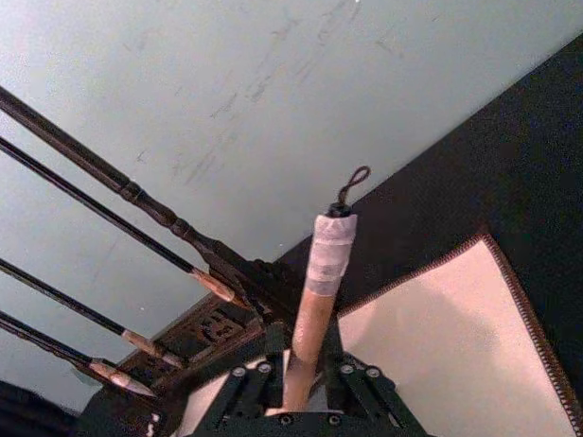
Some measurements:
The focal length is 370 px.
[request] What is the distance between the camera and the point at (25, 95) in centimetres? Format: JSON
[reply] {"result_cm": 39.7}
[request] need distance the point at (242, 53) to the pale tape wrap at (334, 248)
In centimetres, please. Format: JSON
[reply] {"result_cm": 27.5}
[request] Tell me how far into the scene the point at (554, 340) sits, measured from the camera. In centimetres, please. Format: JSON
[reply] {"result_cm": 18.9}
